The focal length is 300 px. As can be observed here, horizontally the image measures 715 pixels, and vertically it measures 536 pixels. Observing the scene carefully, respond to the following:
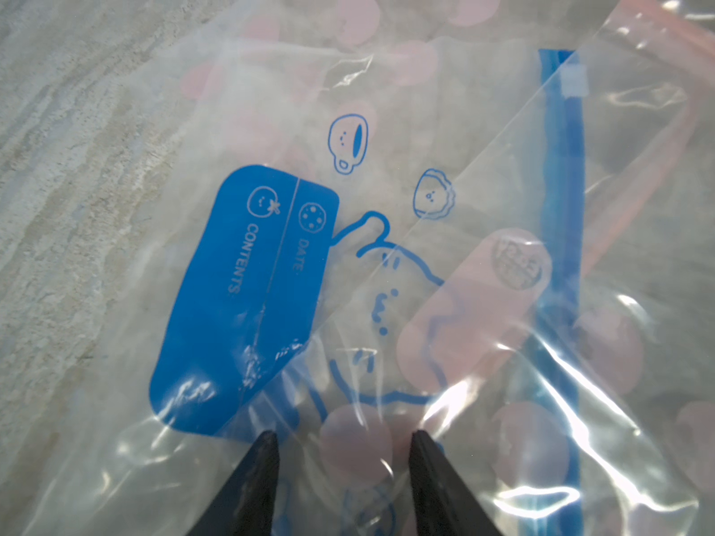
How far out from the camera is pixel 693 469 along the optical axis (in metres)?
0.096

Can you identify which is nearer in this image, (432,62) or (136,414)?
(136,414)

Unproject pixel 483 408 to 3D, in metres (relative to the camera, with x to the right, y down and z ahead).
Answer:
(0.042, 0.044, 0.103)

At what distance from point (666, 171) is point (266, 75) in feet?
0.610

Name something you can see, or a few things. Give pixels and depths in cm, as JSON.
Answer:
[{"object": "blue label", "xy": [243, 298], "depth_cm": 11.3}, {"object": "blue-zip bag", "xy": [339, 140], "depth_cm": 13.9}]

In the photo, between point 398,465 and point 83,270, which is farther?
point 83,270

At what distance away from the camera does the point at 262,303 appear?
0.113 metres

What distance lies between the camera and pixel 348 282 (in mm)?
117

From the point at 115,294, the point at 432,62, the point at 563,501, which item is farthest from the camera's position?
the point at 432,62

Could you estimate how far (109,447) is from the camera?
0.327 feet

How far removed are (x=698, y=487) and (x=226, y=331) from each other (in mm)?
158

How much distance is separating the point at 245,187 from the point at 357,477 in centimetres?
11.2

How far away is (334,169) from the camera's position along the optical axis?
13.4cm

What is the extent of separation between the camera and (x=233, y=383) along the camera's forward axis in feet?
0.341

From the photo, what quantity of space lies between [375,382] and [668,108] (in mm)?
172

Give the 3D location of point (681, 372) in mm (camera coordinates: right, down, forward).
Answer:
(109, 33, 106)

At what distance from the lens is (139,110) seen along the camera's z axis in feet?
0.500

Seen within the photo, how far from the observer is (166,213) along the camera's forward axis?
5.14 inches
